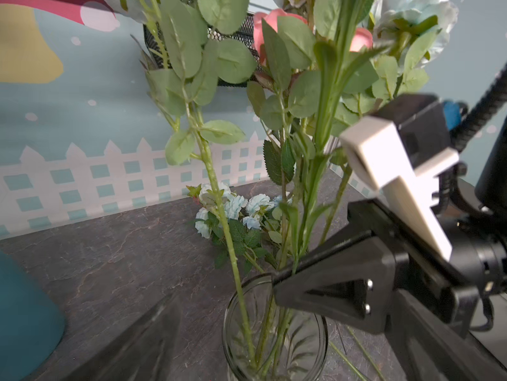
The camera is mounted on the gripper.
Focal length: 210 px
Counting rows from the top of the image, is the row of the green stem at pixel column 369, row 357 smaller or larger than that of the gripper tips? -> Larger.
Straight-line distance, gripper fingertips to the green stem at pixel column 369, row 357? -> Approx. 406 millimeters.
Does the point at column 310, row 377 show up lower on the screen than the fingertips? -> Yes.
